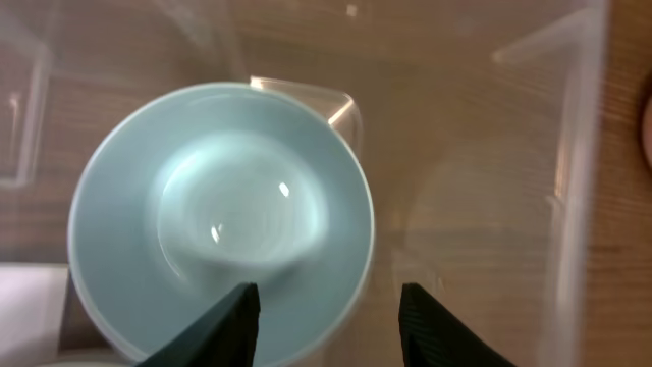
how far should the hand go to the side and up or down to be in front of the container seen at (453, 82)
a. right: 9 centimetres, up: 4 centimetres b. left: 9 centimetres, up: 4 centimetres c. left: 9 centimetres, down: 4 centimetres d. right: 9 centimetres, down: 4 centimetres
a
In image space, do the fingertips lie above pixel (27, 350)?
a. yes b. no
a
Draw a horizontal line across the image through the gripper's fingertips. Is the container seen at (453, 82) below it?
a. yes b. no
b
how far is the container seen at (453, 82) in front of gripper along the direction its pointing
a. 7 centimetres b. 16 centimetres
b
